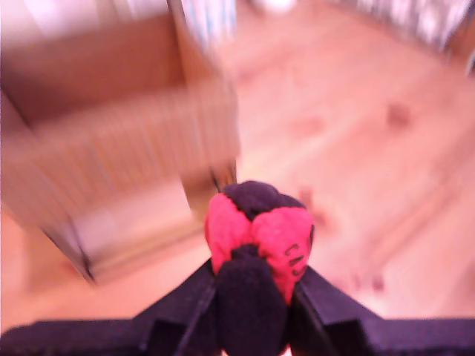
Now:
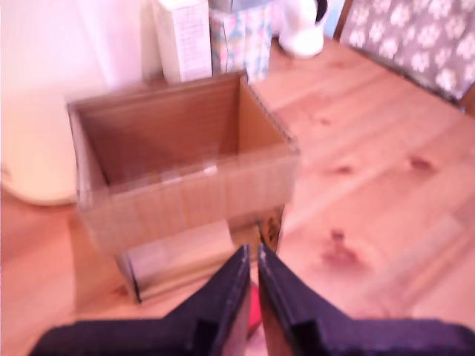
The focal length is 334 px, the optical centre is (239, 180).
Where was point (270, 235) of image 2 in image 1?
hidden
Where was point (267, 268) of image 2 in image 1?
on the gripper
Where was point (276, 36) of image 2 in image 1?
out of view
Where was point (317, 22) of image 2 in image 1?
out of view
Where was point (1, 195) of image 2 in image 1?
out of view
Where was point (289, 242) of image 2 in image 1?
hidden
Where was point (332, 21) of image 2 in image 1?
out of view
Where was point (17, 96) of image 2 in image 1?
out of view
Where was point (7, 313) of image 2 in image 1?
out of view
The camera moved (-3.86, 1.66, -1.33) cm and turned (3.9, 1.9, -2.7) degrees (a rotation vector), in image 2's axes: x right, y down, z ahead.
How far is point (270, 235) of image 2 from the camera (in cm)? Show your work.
In image 1: hidden, so can't triangulate
Depth ≈ 33.3 cm
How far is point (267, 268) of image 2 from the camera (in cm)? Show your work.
In image 1: it moves with the camera, so can't triangulate
Depth ≈ 10.4 cm
